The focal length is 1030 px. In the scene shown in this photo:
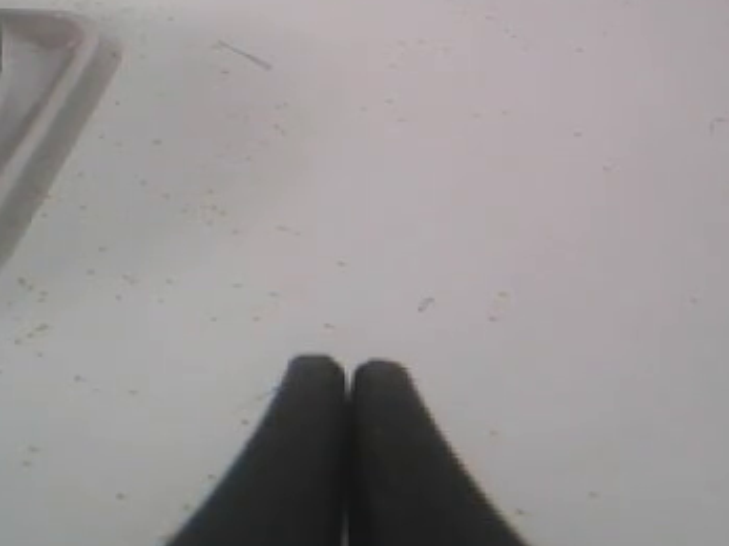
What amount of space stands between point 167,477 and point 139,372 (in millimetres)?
41

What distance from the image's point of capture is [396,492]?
8.9 cm

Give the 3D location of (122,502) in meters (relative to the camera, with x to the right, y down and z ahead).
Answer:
(-0.067, 0.063, 0.296)

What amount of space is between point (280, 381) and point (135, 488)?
0.05 meters

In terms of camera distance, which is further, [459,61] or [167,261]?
[459,61]

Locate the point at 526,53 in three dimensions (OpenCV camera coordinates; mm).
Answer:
(74, -100, 466)

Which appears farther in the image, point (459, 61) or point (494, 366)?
point (459, 61)

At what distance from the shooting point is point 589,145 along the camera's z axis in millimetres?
415

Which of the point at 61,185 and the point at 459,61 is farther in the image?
the point at 459,61

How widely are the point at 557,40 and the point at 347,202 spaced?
15.2 cm

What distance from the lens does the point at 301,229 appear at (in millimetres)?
379

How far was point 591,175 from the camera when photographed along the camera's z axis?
1.312ft

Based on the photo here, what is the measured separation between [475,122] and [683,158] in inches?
3.27

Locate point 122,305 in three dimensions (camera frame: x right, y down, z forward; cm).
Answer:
(-8.2, 1.1, 35.3)

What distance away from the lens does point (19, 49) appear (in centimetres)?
47.5

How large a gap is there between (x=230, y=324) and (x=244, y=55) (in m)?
0.17

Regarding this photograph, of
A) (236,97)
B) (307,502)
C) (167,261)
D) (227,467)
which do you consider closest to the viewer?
(307,502)

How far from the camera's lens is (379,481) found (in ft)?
0.30

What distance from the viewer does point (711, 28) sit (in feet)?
1.58

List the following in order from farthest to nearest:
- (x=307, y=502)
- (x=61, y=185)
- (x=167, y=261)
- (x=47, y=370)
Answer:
(x=61, y=185)
(x=167, y=261)
(x=47, y=370)
(x=307, y=502)

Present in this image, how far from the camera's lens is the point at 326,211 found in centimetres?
38.7

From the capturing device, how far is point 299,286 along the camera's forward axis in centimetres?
35.7
